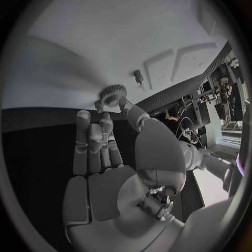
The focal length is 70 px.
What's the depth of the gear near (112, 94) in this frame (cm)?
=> ~13.3 centimetres.
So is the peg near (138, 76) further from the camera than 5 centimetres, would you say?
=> Yes.
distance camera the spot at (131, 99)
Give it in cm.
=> ~22.0 centimetres.
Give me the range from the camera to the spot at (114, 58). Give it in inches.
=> ~2.9 inches.
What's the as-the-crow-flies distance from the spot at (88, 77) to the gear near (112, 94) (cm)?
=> ~5.6 centimetres.
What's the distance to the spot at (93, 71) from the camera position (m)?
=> ~0.079 metres.
